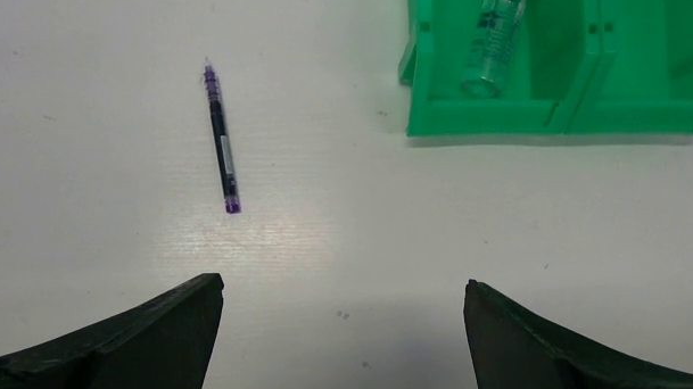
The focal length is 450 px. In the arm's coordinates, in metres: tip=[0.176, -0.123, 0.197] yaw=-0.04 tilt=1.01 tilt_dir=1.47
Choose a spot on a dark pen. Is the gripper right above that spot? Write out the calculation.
Dark pen: pixel (225, 163)
Going straight down, the gripper lands at: (324, 290)
Gap right in the image: about -0.076 m
Gap up in the image: about 0.093 m
Image right, in the arm's axes = (cos(yaw), sin(yaw)) = (cos(-0.04), sin(-0.04)) = (0.999, -0.040)
Image up, in the arm's axes = (-sin(yaw), cos(yaw)) = (0.040, 0.999)
Move = gap right * image right + gap up * image up = -0.076 * (0.999, -0.040) + 0.093 * (0.040, 0.999) = (-0.072, 0.096) m
Target = tip + move = (0.176, -0.123) + (-0.072, 0.096) = (0.104, -0.027) m
Distance to move = sqrt((-0.072)^2 + 0.096^2) = 0.120 m
Lined up (within 0.02 m)? 0.120 >= 0.02, so no
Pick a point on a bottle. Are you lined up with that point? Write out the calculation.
Bottle: pixel (503, 7)
Going straight down, the gripper lands at: (324, 290)
Gap right in the image: about 0.132 m
Gap up in the image: about 0.218 m
Image right, in the arm's axes = (cos(yaw), sin(yaw)) = (cos(-0.04), sin(-0.04)) = (0.999, -0.040)
Image up, in the arm's axes = (-sin(yaw), cos(yaw)) = (0.040, 0.999)
Move = gap right * image right + gap up * image up = 0.132 * (0.999, -0.040) + 0.218 * (0.040, 0.999) = (0.141, 0.213) m
Target = tip + move = (0.176, -0.123) + (0.141, 0.213) = (0.317, 0.090) m
Distance to move = sqrt(0.141^2 + 0.213^2) = 0.255 m
Lined up (within 0.02 m)? 0.255 >= 0.02, so no
